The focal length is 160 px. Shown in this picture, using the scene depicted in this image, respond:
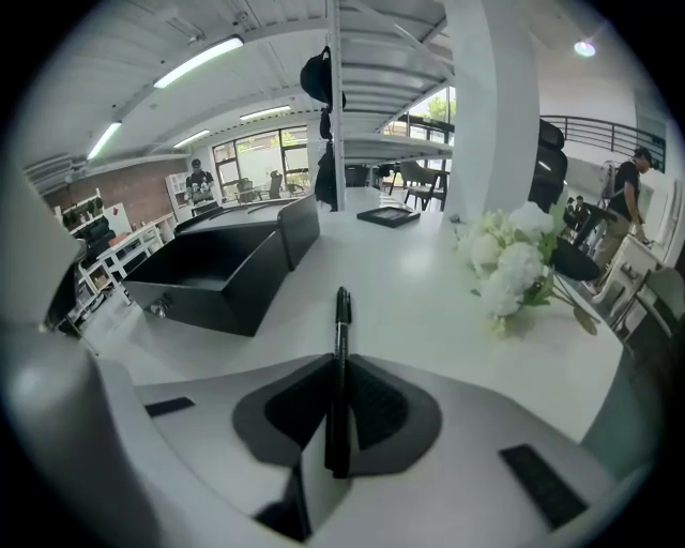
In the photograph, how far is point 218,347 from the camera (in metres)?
0.122

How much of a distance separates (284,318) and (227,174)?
6535mm

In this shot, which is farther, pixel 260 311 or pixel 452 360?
pixel 260 311

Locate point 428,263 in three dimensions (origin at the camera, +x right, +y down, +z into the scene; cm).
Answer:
(13.0, -1.7, 23.4)

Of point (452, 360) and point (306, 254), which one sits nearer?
point (452, 360)

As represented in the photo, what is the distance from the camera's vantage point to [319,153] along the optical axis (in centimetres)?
424.0

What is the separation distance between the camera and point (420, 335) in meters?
0.134

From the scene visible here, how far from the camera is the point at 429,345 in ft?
0.411

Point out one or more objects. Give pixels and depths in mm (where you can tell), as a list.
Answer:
- box [231, 311]: 111 mm
- pen [340, 364]

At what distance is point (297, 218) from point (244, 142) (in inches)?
246.25

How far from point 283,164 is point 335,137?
526.7 cm

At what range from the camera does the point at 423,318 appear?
0.150m

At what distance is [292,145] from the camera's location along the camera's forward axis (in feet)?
13.251

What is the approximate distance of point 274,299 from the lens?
0.582ft

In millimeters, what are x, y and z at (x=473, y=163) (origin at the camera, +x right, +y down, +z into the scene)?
(427, -373, 384)

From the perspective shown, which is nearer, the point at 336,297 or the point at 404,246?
the point at 336,297

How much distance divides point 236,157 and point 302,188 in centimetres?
253.8

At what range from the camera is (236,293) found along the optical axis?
0.113 metres
